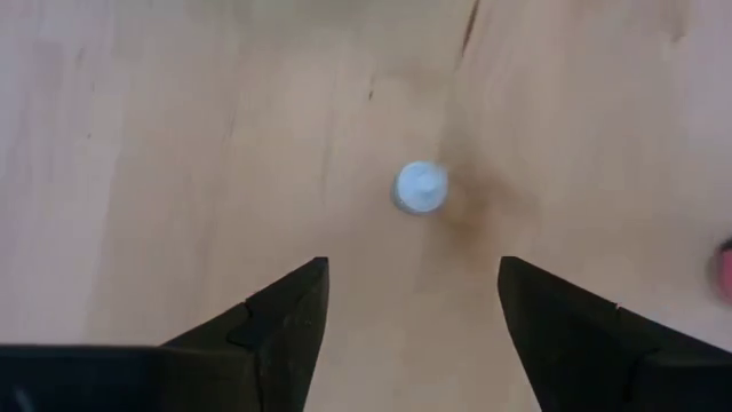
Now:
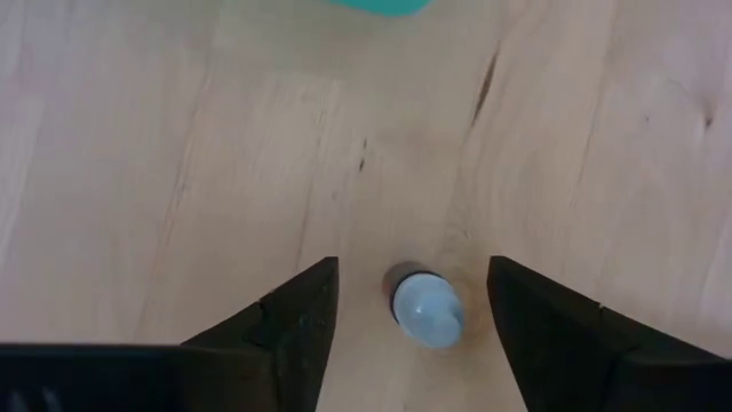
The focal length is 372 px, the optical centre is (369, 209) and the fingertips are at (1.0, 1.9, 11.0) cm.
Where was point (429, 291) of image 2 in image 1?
[424, 172]
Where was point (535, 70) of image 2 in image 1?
[514, 6]
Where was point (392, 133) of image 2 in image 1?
[393, 70]
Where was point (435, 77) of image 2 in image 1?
[426, 21]
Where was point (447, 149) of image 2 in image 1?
[439, 80]
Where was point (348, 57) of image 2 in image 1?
[353, 12]
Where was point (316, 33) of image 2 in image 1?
out of view
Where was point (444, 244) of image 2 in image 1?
[439, 156]
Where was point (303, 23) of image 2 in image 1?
out of view
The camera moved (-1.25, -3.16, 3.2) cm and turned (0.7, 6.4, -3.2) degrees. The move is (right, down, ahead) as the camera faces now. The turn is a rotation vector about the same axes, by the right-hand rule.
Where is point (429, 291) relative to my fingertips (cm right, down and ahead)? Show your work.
Same point in image 1: (424, 172)
Lens distortion: small
Without the rotation = (424, 172) rotated by (-0.7, -6.4, 3.2) degrees = (384, 179)
Parallax in y = 179 - 291 = -112 px
Pixels from centre = 179 - 209 = -30 px
Depth = (focal length * move down - pixels from centre * move ahead) / parallax = (372 * (-3.16) - (-30) * 3.2) / (-112) = (-1175.52 - (-96)) / (-112) = -1079.52 / (-112) = 9.6 cm
Right of the camera = (x - centre x) * depth / focal length = (429 - 369) * 9.6 / 372 = 1.5 cm
Down from the camera = (y - centre y) * depth / focal length = (291 - 209) * 9.6 / 372 = 2.1 cm
Offset = (right, down, depth) - fingertips = (1.5, 2.1, 9.6) - (1.0, 1.9, 11.0) = (0.5, 0.2, -1.4) cm
Between the fingers? yes
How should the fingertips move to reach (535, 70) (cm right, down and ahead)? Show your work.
Same point in image 1: (514, 6)
Lens distortion: small
Without the rotation = (514, 6) rotated by (-0.7, -6.4, 3.2) degrees = (478, 26)
Parallax in x = 478 - 535 = -57 px
Pixels from centre = 478 - 369 = 109 px
Depth = (focal length * move right - pixels from centre * move ahead) / parallax = (372 * (-1.25) - 109 * 3.2) / (-57) = (-465 - 348.8) / (-57) = -813.8 / (-57) = 14.3 cm
Right of the camera = (x - centre x) * depth / focal length = (535 - 369) * 14.3 / 372 = 6.4 cm
Down from the camera = (y - centre y) * depth / focal length = (70 - 209) * 14.3 / 372 = -5.3 cm
Offset = (right, down, depth) - fingertips = (6.4, -5.3, 14.3) - (1.0, 1.9, 11.0) = (5.4, -7.2, 3.3) cm
Between the fingers? no
